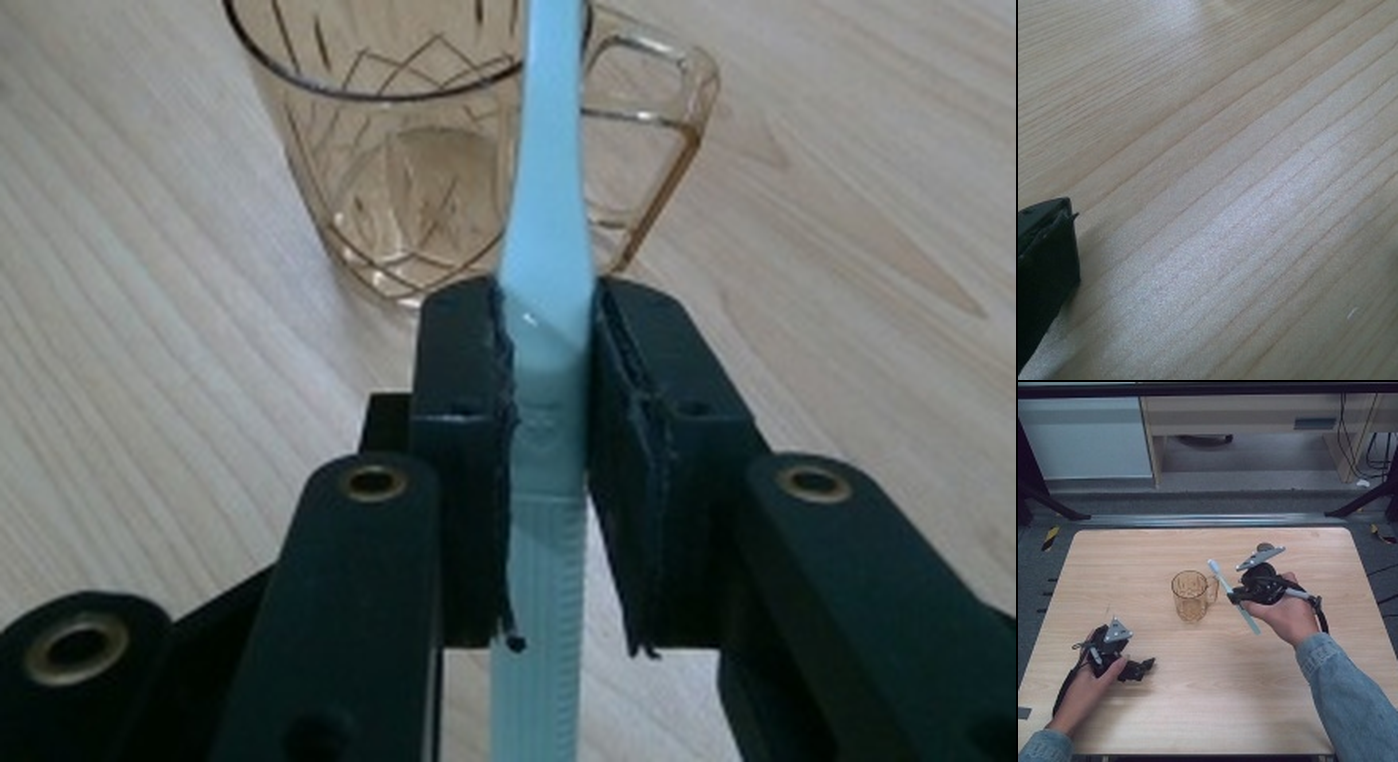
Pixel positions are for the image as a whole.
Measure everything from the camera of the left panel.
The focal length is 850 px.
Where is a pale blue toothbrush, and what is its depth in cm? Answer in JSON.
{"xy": [546, 247], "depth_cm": 10.0}
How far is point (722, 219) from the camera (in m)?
0.259
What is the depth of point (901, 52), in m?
0.287
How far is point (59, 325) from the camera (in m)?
0.250
